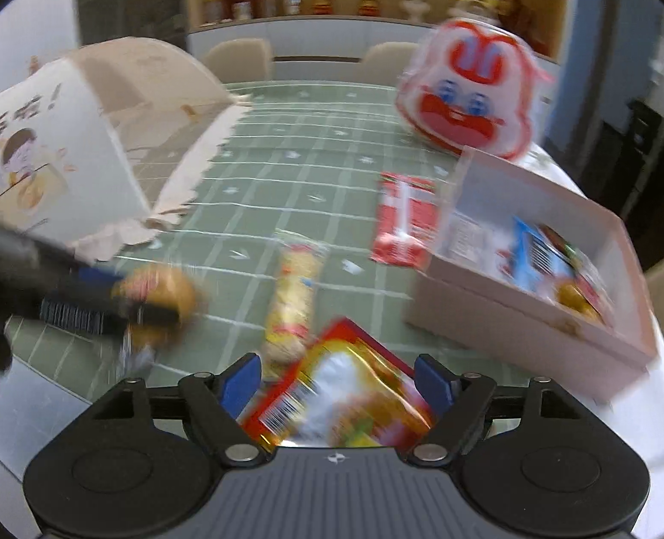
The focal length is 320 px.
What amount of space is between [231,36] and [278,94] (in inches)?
36.19

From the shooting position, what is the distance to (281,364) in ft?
0.614

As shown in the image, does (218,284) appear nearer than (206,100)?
Yes

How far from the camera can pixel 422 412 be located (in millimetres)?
163

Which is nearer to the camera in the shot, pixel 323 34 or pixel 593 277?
pixel 593 277

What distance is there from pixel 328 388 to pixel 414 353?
0.230ft

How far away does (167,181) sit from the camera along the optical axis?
0.356m

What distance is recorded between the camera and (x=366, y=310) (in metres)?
0.237

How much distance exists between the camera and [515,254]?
239mm

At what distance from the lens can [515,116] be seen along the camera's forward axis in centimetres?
34.0

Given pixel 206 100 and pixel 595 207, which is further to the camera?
pixel 206 100

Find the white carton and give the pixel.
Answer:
(54,164)

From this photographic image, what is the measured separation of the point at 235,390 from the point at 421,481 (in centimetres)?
6.9

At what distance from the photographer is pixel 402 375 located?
181 mm

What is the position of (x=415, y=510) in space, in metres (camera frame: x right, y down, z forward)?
(0.013, 0.039, 0.039)

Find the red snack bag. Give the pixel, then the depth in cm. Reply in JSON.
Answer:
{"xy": [336, 404], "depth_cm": 17.1}

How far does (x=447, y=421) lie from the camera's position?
6.5 centimetres

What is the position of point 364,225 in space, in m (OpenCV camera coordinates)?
(0.031, -0.043, 0.307)

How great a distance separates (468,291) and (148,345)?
8.31 inches
